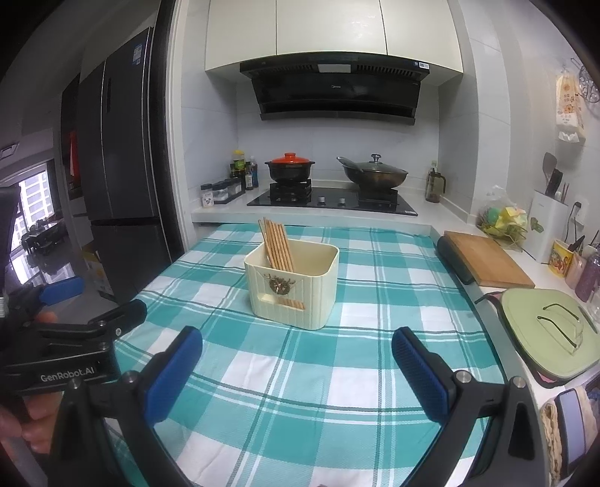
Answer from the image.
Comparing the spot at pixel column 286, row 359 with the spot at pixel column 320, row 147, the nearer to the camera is the spot at pixel column 286, row 359.
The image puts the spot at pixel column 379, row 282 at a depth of 0.551 m.
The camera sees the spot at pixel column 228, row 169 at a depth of 1.239 m.
